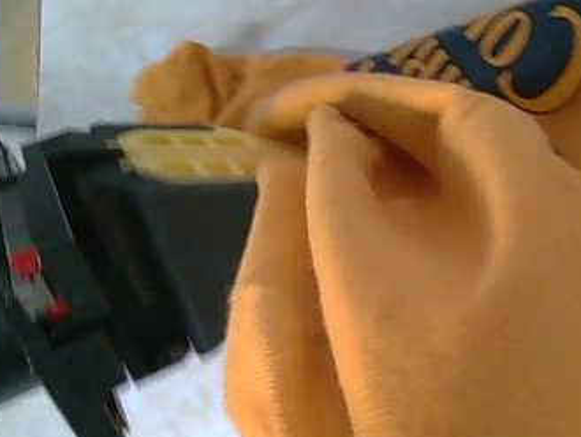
What's the distance from my viewpoint to pixel (x=578, y=108)? A rough figure will do.
Answer:
About 25 cm
Tell me if pixel (x=263, y=2) is nearer to the camera than 30 cm.
Answer:
No
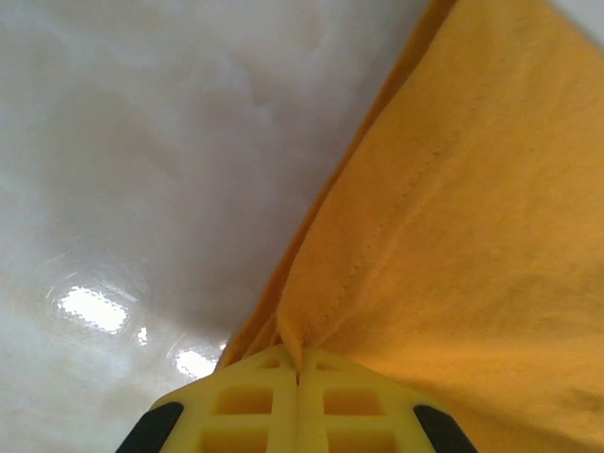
What's the distance from my viewpoint to pixel (x=547, y=240)? A rough figure will do.
Answer:
About 11 cm
Tell me if pixel (x=570, y=15) is nearer to the camera than 20 cm.
Answer:
Yes
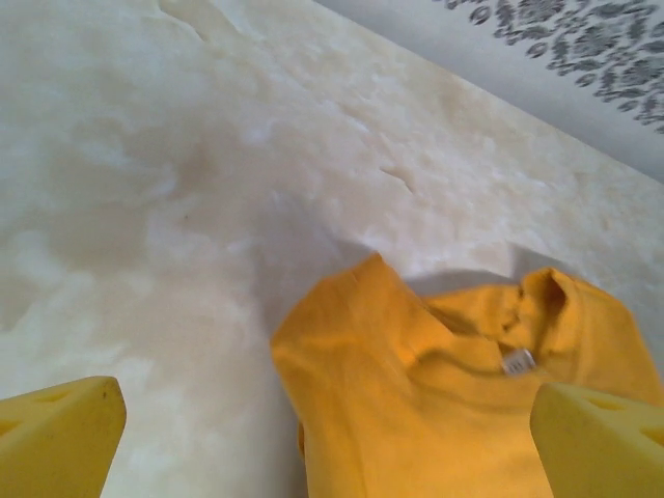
What's the distance from my viewpoint to pixel (x=466, y=242)? A rough figure will do.
Answer:
About 28 cm
Tell me if pixel (x=369, y=102) is nearer to the camera than 70 cm.
Answer:
Yes
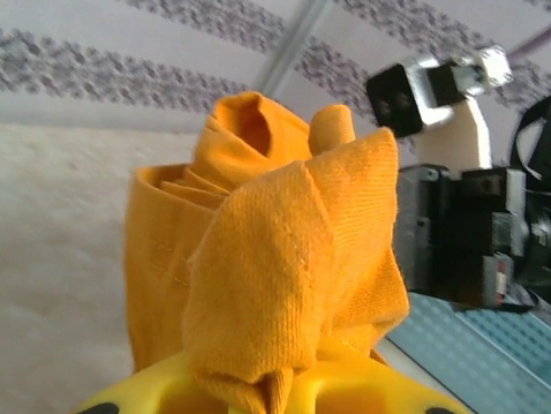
What's the distance from my viewpoint to pixel (x=239, y=0)? A rough figure will do.
Answer:
About 67 cm
Tell me if pixel (x=68, y=144) is nearer to the camera than 80 cm.
Answer:
Yes
